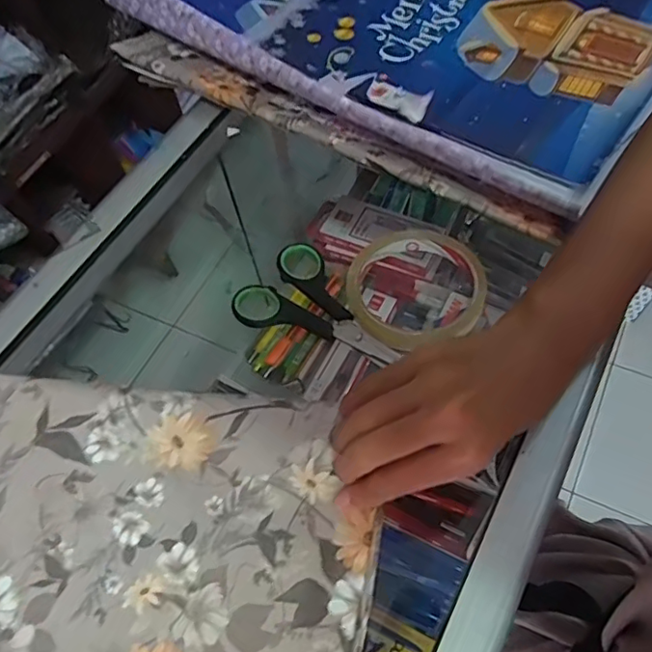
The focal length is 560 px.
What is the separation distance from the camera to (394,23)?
511mm

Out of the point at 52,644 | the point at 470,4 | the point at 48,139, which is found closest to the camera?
the point at 52,644

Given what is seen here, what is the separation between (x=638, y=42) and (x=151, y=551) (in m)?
0.510

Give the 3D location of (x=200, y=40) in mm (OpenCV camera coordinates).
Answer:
(-101, -230, 493)

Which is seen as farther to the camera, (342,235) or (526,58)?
(342,235)

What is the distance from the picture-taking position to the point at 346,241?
63.0cm

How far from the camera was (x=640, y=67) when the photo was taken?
17.93 inches

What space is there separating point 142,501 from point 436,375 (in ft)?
0.512

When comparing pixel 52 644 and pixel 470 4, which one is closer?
pixel 52 644

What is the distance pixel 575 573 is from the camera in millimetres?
411

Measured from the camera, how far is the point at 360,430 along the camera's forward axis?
0.256m

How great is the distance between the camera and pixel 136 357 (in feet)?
5.471

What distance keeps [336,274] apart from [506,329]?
387mm

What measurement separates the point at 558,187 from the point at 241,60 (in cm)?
26.5

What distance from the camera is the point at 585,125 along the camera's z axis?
420mm

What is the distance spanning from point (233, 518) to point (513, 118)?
0.350 m

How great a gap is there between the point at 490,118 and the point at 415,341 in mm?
197

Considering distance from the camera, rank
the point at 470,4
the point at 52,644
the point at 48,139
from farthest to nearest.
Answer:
the point at 48,139, the point at 470,4, the point at 52,644

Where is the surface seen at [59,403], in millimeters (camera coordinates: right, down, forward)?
(-131, 40, 283)

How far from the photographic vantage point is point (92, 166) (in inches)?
54.15

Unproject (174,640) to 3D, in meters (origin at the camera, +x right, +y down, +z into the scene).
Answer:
(-0.071, 0.148, 0.252)

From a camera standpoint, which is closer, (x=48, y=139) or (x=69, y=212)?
(x=48, y=139)

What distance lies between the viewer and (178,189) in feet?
5.462
